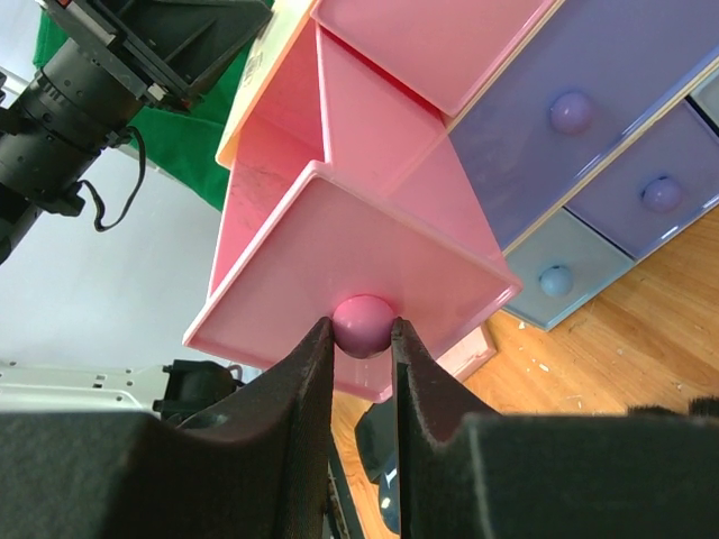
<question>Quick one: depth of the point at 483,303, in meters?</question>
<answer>0.143 meters.</answer>
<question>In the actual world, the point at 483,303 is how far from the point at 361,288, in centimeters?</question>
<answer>3.7 centimeters.</answer>
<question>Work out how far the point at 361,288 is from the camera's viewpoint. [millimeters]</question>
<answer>141 millimeters.</answer>
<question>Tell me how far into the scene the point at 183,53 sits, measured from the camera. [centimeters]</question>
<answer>33.0 centimeters.</answer>
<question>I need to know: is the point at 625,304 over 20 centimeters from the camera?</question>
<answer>Yes.</answer>
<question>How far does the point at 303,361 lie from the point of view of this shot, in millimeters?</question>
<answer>106 millimeters.</answer>
